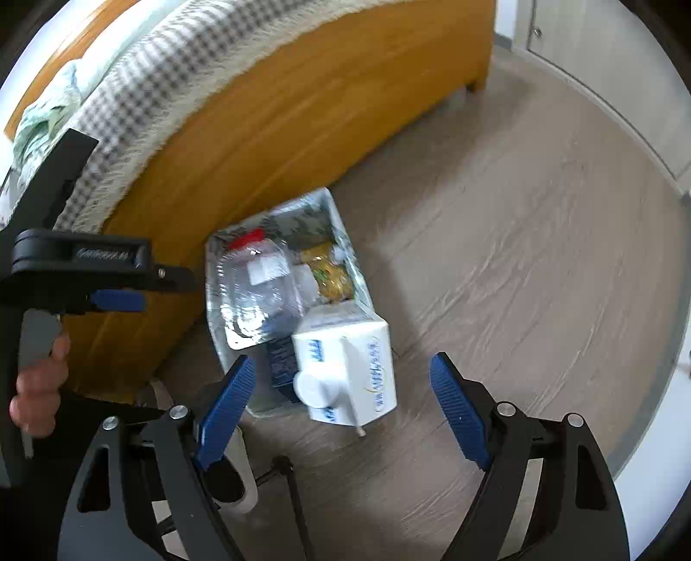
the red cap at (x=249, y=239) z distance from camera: 354 millimeters.
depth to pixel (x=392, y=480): 385 millimeters.
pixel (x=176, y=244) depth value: 334 millimeters.
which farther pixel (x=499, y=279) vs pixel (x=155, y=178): Pixel (x=499, y=279).
